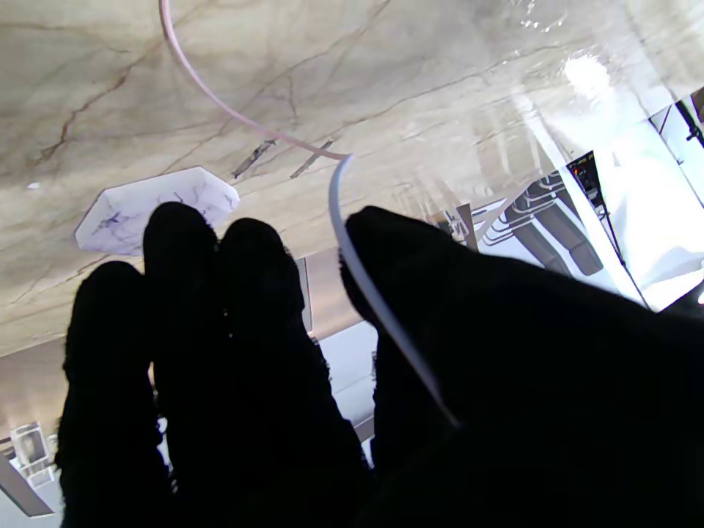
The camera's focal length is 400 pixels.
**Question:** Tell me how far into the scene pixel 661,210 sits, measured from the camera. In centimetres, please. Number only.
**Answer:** 398.1

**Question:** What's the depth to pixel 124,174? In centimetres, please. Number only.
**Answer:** 19.1

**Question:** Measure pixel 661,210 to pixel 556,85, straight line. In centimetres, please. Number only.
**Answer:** 449.4

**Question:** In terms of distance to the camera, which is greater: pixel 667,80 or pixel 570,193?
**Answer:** pixel 570,193

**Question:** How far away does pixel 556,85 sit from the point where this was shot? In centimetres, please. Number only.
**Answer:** 36.8

